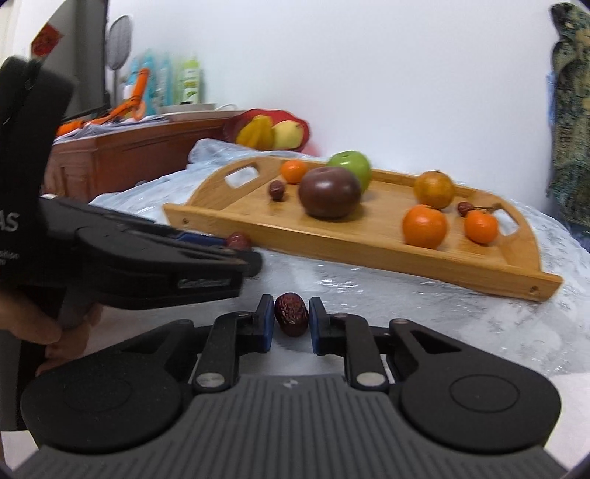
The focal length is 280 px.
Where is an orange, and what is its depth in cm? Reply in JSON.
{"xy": [424, 227], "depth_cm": 21.2}
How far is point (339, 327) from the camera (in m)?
0.10
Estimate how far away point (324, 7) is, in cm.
59.1
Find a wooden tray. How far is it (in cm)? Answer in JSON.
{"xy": [498, 272], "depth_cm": 16.6}
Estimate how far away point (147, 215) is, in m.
0.31
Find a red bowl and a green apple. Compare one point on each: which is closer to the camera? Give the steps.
Red bowl: at (232, 127), depth ~ 66.6 cm
Green apple: at (355, 162), depth ~ 30.8 cm
Compare the depths: 30.8 < 66.6
Answer: green apple
